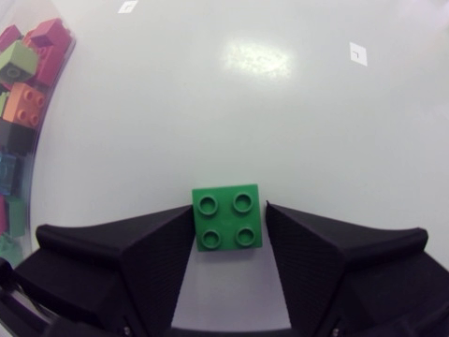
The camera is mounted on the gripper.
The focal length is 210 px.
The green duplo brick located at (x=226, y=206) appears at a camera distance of 10 cm.
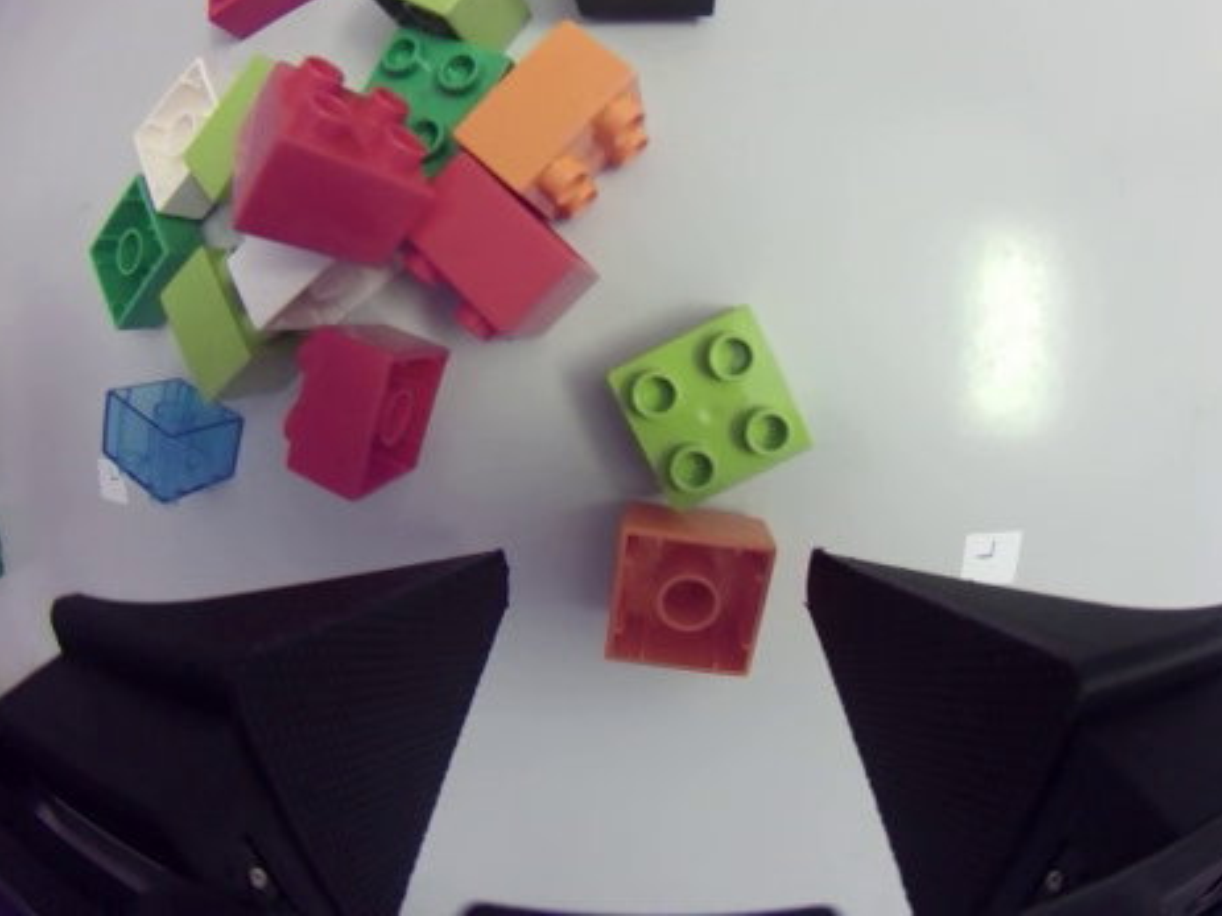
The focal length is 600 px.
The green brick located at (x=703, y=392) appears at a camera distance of 12 cm.
